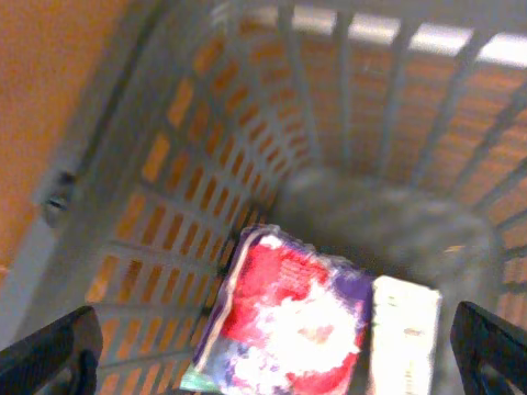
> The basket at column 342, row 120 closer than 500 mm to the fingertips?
Yep
